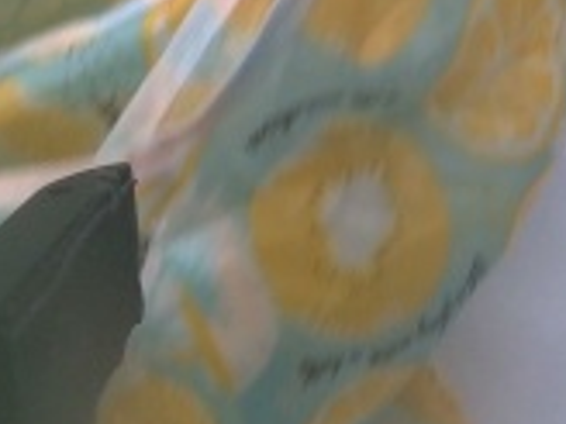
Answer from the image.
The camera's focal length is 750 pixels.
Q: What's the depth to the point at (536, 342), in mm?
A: About 234 millimeters.
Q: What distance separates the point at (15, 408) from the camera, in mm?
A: About 68 millimeters.
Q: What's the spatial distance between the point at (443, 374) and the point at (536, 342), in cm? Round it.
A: About 3 centimeters.
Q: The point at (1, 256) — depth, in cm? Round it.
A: About 7 centimeters.
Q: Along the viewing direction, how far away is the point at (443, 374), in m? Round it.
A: About 0.23 meters.
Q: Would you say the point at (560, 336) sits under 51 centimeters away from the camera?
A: Yes.
